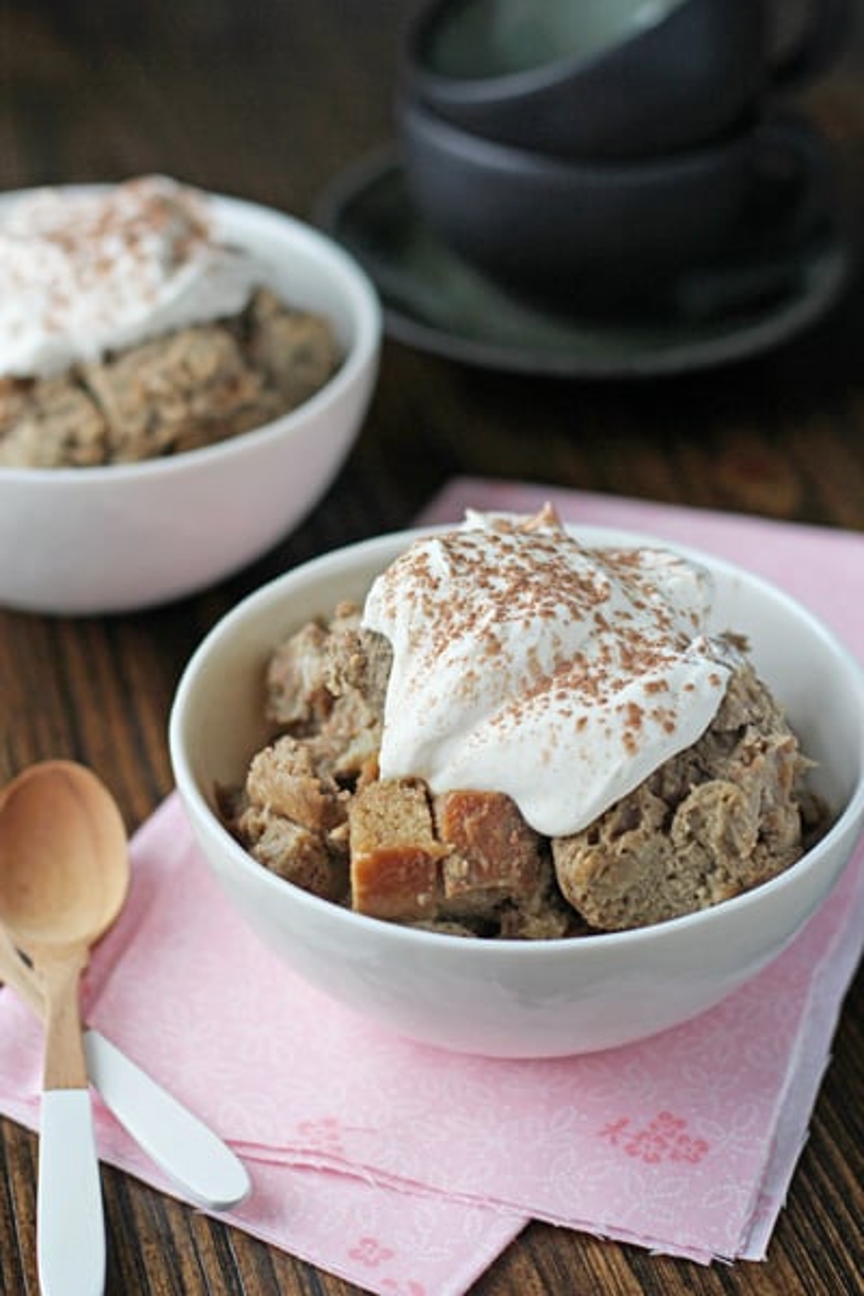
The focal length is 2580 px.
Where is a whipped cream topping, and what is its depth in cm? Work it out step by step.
Pixel: (541, 666)
Endpoints: (363, 623), (726, 683)
Size in pixels = sqrt((726 - 363)**2 + (683 - 623)**2) = 368 px
True size ~ 7.3 cm
Distance = focal length * true size / size in pixels = 2580 * 7.3 / 368 = 51.2 cm
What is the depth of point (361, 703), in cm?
53.2
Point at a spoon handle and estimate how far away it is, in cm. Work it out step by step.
Pixel: (70, 1197)
Endpoints: (65, 1089), (72, 1294)
Size in pixels = sqrt((72 - 65)**2 + (1294 - 1089)**2) = 205 px
True size ~ 3.9 cm
Distance = focal length * true size / size in pixels = 2580 * 3.9 / 205 = 49.1 cm
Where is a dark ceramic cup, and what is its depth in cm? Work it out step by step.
Pixel: (608, 206)
Endpoints: (422, 210), (824, 201)
Size in pixels = sqrt((824 - 422)**2 + (210 - 201)**2) = 402 px
True size ~ 11.1 cm
Distance = focal length * true size / size in pixels = 2580 * 11.1 / 402 = 71.2 cm
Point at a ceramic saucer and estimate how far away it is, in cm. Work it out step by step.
Pixel: (556, 340)
Endpoints: (318, 223), (824, 314)
Size in pixels = sqrt((824 - 318)**2 + (314 - 223)**2) = 514 px
True size ~ 14.8 cm
Distance = focal length * true size / size in pixels = 2580 * 14.8 / 514 = 74.3 cm
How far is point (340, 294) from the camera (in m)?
0.69
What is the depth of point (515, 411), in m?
0.73
